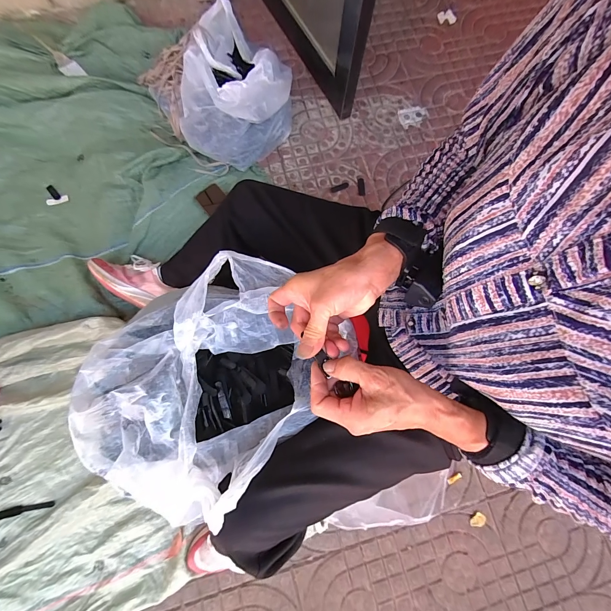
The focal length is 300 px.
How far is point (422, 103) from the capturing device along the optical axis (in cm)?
106.0

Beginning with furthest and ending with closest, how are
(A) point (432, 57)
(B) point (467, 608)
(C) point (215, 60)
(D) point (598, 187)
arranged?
(A) point (432, 57) → (C) point (215, 60) → (B) point (467, 608) → (D) point (598, 187)

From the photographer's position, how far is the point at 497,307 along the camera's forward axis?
22.1cm

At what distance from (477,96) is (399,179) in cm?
70.1

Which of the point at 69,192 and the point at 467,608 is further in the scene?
the point at 69,192

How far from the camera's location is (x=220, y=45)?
86.4cm

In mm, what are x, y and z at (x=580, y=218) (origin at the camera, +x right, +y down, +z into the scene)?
(159, -50, 173)

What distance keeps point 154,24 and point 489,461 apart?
147.0 centimetres

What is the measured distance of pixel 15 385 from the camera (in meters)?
0.747

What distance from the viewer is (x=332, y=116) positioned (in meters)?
1.009

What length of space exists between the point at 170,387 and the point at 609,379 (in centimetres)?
41.9

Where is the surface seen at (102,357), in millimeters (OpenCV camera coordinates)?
(-264, 67, 390)

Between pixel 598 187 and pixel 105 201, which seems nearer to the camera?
pixel 598 187

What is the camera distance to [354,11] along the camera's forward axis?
30.35 inches

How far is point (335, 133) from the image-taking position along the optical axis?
98.4cm

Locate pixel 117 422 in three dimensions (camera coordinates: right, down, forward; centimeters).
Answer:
(-26.1, 16.1, 41.5)

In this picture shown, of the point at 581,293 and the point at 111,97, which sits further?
the point at 111,97

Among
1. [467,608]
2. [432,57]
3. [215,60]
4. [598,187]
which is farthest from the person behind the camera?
[432,57]

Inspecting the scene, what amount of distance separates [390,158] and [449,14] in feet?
2.573

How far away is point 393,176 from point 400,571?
1066mm

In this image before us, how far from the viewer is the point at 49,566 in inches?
26.57

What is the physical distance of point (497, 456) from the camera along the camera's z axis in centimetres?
26.5

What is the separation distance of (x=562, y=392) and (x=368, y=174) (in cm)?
89.4
